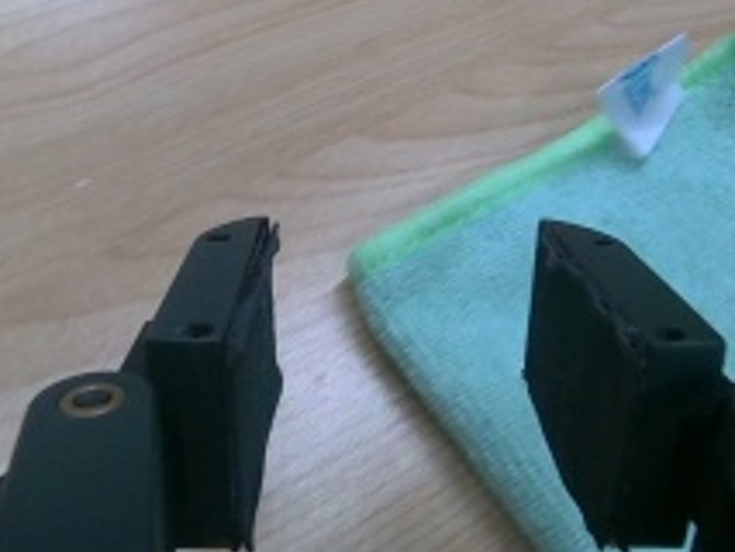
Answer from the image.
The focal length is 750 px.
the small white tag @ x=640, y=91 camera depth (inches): 6.7
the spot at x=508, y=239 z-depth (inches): 6.3
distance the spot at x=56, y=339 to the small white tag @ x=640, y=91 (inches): 5.3
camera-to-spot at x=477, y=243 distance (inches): 6.2
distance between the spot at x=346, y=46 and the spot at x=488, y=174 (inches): 1.9
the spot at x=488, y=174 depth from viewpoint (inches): 6.9
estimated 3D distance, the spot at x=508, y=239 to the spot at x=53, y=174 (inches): 3.8
